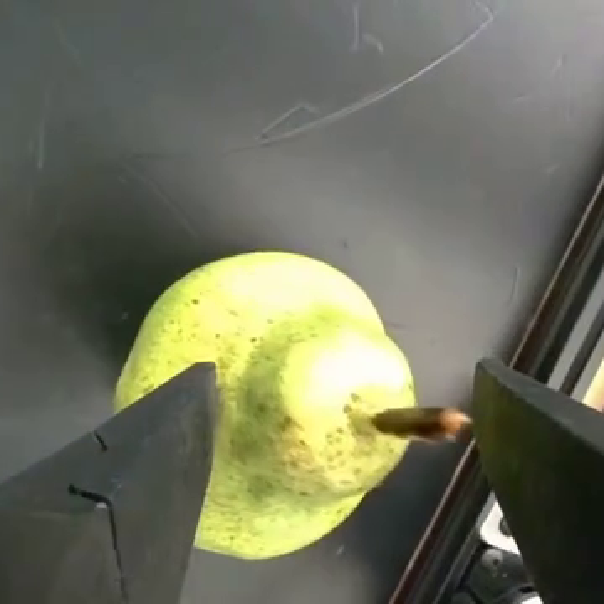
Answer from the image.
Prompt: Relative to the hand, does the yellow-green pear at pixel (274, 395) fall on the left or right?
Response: I'm going with left.

